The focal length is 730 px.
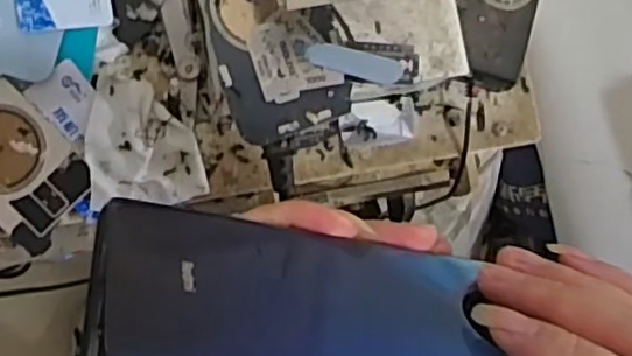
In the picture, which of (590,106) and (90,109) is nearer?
(90,109)

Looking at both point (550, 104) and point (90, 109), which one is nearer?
point (90, 109)

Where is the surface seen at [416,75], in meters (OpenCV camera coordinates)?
(0.054, -0.055, 0.394)

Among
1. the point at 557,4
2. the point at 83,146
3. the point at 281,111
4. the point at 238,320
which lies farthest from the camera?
the point at 557,4

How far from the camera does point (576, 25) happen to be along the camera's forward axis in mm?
964

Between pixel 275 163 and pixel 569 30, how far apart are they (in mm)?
689

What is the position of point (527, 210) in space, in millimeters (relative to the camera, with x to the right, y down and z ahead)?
(323, 50, 1145)

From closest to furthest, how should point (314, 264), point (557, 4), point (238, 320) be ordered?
point (238, 320) < point (314, 264) < point (557, 4)

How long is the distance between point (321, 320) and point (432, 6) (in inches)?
8.49

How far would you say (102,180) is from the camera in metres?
0.437

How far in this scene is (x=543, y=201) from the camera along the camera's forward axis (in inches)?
43.36

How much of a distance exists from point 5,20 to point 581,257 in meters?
0.334

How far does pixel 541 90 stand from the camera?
3.347 ft

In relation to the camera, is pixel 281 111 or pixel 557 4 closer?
pixel 281 111

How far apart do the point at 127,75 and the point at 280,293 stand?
243 millimetres

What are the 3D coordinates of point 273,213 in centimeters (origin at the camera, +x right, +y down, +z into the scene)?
(-1.5, 1.2, 26.0)

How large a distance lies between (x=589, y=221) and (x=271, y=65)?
76.3 centimetres

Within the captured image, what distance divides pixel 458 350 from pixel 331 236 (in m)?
0.057

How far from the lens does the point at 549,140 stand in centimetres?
104.2

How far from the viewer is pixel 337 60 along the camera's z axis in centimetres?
38.3

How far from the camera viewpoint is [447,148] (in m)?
0.476

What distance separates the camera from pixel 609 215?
1003mm

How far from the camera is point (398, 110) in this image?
1.511ft
